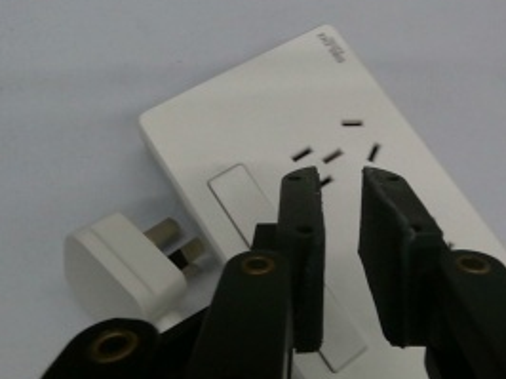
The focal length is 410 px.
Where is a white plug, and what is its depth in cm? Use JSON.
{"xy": [126, 279], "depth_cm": 11.4}
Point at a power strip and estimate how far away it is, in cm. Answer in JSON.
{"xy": [295, 111], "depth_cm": 15.1}
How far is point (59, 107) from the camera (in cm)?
16.2
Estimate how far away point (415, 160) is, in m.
0.154
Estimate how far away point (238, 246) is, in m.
0.134
